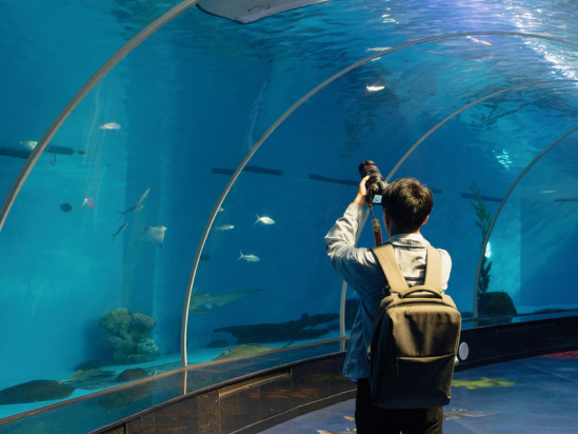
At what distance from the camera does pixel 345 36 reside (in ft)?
29.3

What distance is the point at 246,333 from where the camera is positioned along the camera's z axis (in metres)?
15.8

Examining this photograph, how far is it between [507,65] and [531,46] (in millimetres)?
1026

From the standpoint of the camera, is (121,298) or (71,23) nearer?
(71,23)

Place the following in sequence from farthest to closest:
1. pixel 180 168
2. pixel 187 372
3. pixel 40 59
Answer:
pixel 180 168 → pixel 187 372 → pixel 40 59

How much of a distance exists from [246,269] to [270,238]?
6.11 feet

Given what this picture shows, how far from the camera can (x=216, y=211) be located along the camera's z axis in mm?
9424

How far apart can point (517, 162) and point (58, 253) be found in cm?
877

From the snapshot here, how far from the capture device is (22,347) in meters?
16.0

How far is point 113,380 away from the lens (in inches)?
517

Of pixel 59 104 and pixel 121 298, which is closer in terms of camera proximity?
pixel 59 104

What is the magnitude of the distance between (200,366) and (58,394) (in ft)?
16.4

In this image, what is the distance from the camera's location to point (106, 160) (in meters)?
13.6

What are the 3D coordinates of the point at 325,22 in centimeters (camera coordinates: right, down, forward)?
(42, -214, 847)

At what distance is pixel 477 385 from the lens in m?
9.79

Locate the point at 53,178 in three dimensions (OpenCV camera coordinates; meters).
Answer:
(-3.65, -0.60, 12.63)

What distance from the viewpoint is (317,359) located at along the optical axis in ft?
28.1

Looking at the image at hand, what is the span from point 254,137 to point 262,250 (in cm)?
420

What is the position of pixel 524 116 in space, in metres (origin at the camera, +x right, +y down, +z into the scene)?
(4.35, -1.85, 13.76)

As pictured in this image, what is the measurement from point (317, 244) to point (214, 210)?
3629 mm

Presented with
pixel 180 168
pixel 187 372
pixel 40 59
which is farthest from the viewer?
pixel 180 168

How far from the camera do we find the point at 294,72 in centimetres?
957
